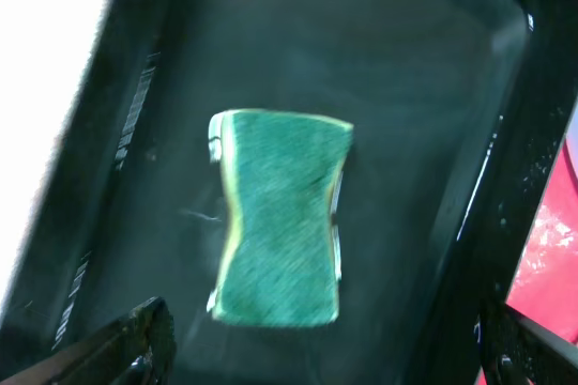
- Sliding the black tray at (449, 75) straight sideways out of the frame, which way is the longer trip, right or left?
- Left
- Sorting the image centre and the black tray at (449, 75) by x ascending, which comes first, the object or the centre?
- The centre
